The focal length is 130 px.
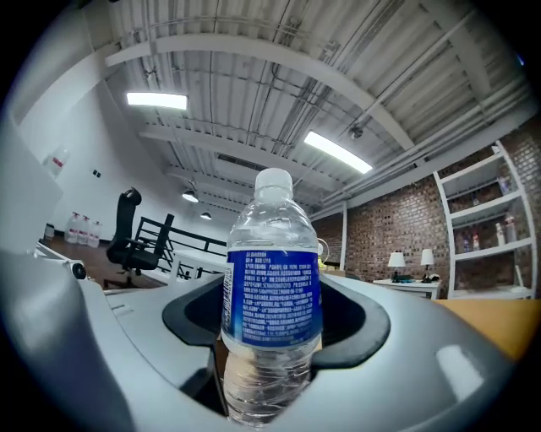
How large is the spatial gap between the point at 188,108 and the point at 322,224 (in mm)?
4521

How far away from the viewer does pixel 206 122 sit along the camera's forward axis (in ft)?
6.656

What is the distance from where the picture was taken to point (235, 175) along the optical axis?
3.148 metres

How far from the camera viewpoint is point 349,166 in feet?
8.180

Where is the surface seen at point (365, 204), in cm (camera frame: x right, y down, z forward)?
(214.5, -19.9, 255.2)

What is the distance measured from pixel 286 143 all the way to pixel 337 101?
1.189 meters

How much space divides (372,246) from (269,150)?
2964mm

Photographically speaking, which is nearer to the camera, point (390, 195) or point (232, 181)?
point (390, 195)

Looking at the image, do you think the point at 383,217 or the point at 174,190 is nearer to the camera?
the point at 383,217

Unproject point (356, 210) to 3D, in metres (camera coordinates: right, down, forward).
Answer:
(2.042, -0.067, 2.779)

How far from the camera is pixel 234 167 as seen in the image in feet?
9.374

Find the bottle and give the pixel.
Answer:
(272, 295)

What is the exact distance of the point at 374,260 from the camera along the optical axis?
78.80 inches

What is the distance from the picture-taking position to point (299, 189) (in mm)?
3545

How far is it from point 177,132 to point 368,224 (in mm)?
4701

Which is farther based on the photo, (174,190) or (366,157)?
(174,190)

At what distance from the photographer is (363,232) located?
7.991 feet

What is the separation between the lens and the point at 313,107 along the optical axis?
153.6cm
